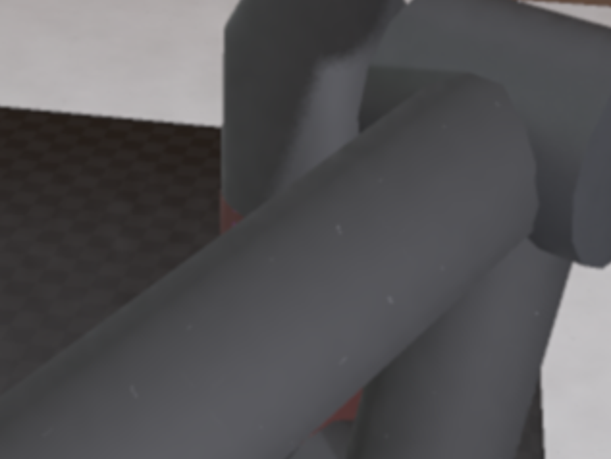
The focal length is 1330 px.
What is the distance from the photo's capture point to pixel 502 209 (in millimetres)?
294

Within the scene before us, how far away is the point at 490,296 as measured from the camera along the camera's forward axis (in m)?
0.322

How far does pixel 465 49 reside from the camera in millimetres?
315

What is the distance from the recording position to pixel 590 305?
2036 mm

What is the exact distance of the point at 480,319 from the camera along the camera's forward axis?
32.4cm

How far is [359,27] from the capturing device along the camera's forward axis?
55.2 centimetres

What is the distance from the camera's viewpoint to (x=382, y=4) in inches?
22.02

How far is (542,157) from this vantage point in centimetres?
30.0

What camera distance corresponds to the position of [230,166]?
1.960 feet
